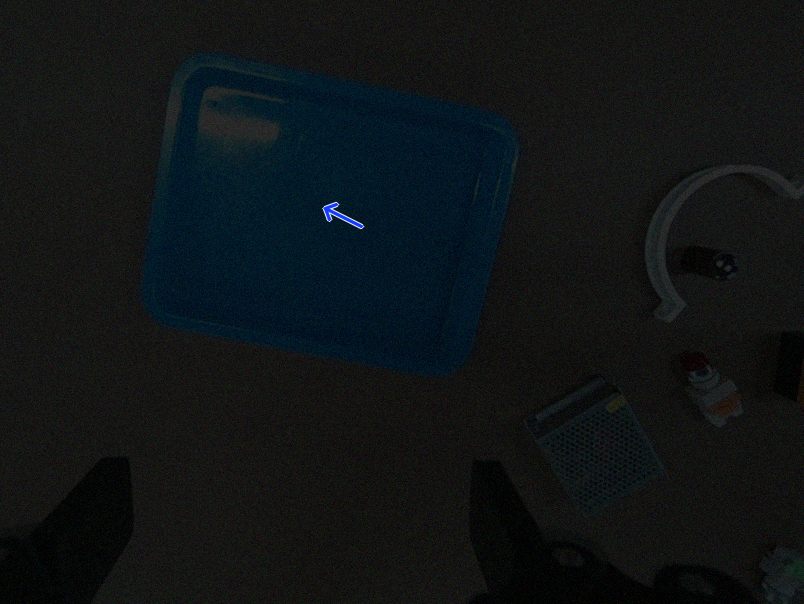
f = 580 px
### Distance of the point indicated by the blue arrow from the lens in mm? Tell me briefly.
Close to 577 millimetres.

